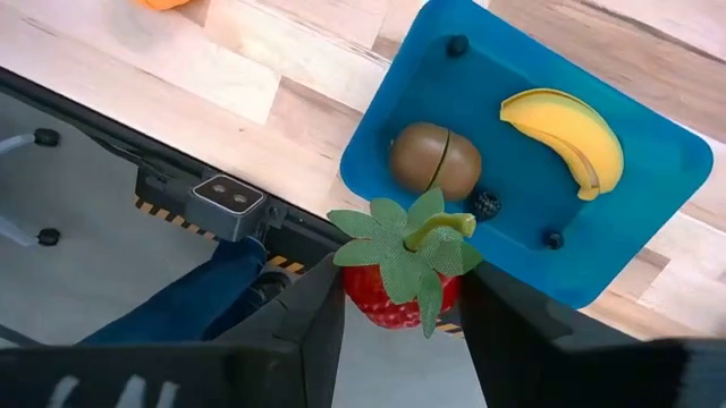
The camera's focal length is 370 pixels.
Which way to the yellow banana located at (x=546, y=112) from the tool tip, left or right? From what I can see, right.
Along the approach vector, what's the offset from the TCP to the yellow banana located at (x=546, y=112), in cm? 14.7 cm or so.
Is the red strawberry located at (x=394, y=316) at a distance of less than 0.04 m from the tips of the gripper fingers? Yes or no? Yes.
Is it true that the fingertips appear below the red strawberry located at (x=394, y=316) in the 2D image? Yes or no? No.
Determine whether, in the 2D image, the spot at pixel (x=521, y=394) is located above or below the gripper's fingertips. The spot at pixel (x=521, y=394) appears below the gripper's fingertips in the 2D image.
